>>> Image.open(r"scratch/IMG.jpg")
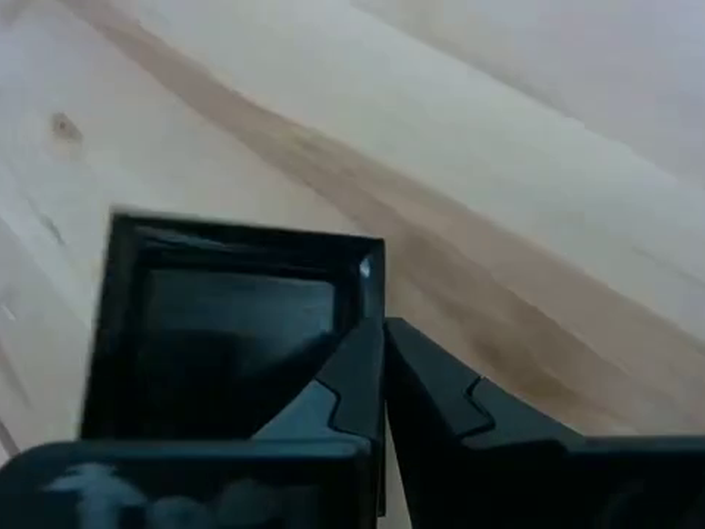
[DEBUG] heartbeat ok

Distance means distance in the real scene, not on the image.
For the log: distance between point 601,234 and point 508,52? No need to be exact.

0.06m

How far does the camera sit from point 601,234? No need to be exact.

0.11m

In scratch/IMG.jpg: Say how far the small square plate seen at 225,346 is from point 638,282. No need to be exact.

0.10m

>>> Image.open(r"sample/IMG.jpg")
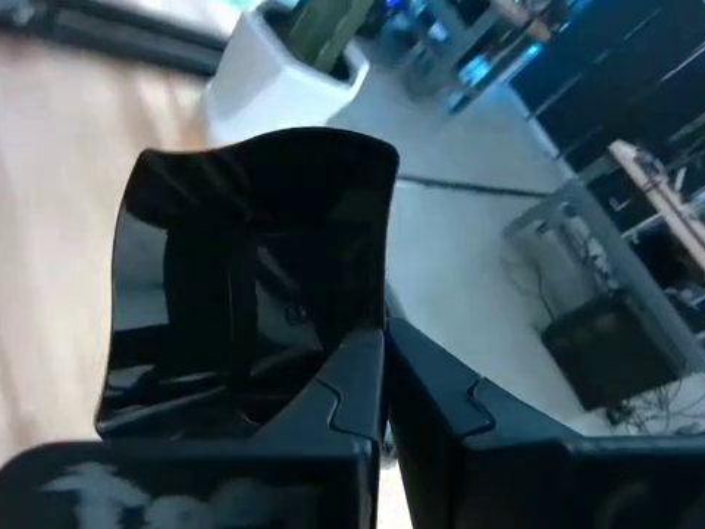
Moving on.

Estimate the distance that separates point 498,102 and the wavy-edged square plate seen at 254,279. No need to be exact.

5.05m

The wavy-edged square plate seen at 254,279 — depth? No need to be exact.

0.14m

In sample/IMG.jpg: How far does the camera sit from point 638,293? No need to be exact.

2.47m

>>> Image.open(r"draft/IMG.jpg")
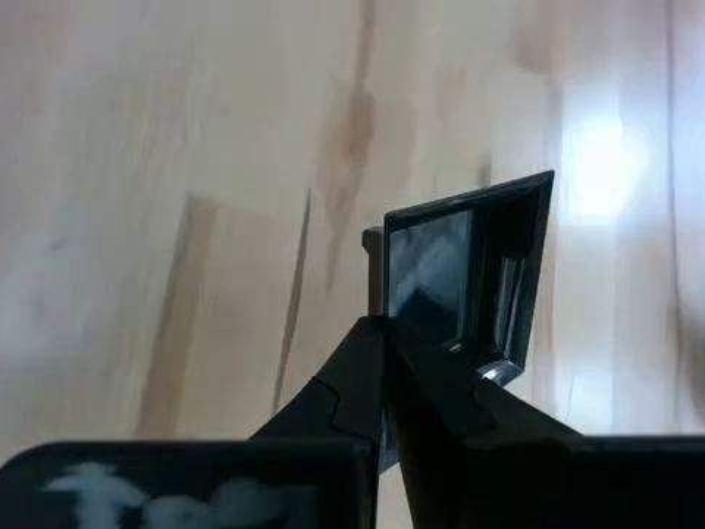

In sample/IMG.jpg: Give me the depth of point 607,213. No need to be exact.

2.81m

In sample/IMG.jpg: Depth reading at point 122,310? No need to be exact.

0.14m

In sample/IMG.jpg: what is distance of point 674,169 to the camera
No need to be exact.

3.01m

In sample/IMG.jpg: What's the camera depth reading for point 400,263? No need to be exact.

2.18m

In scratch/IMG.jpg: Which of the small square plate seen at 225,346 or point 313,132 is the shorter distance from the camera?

the small square plate seen at 225,346

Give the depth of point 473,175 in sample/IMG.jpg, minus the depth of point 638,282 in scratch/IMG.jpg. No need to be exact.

3.21m

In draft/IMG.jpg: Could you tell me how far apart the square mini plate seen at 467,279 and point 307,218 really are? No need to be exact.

0.08m

